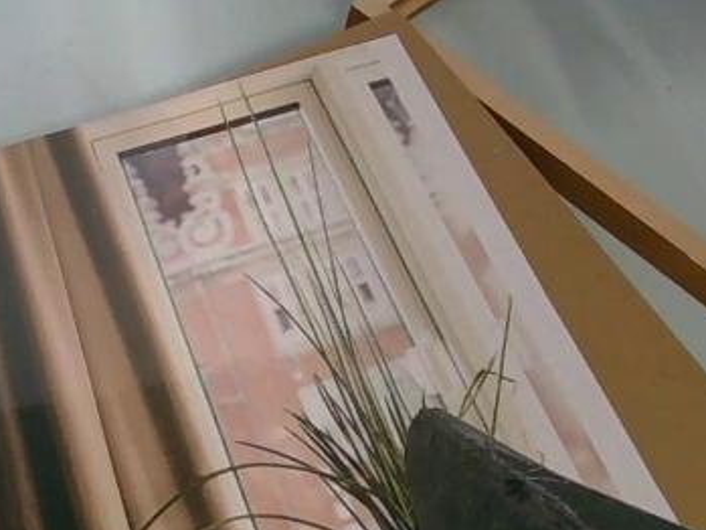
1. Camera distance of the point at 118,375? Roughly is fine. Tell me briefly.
I'd say 0.39 m.
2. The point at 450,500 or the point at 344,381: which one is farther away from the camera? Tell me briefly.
That would be the point at 344,381.
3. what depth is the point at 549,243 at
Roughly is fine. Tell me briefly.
0.47 m or so.
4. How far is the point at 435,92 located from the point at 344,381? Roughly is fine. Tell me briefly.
About 0.18 m, straight-line.
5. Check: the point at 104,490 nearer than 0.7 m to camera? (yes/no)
yes
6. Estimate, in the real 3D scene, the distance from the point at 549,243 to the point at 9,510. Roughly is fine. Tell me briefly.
About 0.29 m apart.
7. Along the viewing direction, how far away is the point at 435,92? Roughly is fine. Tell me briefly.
Depth: 0.50 m.
